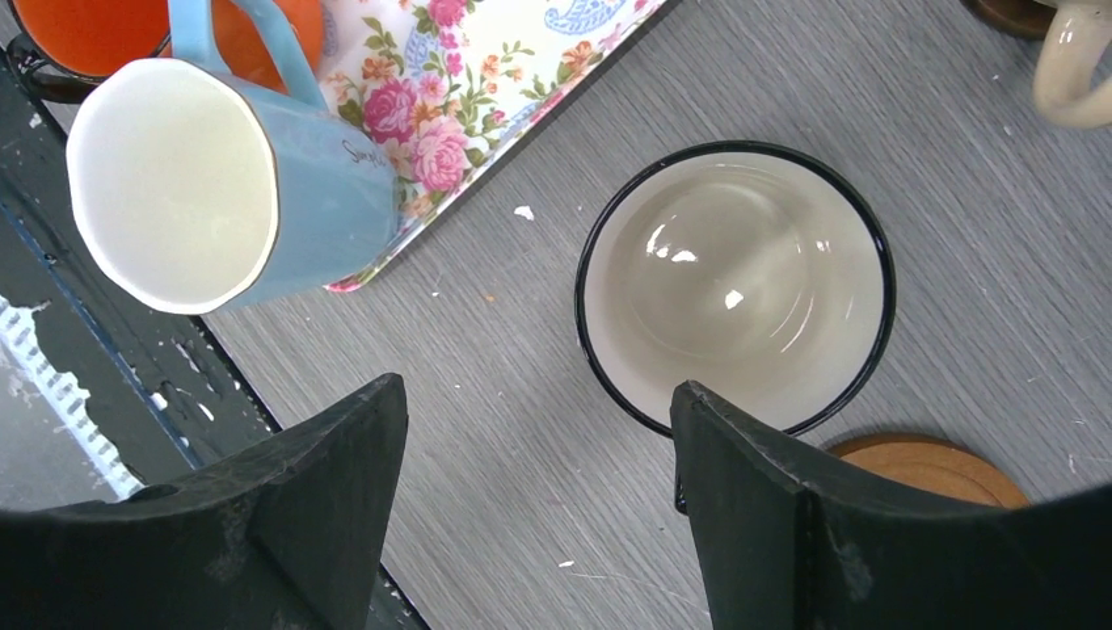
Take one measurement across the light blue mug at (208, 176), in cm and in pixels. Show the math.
Real size ≈ 11.0 cm
Edges: (95, 258), (320, 95)
Apparent size = √((320 − 95)² + (258 − 95)²) = 278 px
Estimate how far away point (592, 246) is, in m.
0.167
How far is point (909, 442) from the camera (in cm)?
24.3
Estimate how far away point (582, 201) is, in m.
0.269
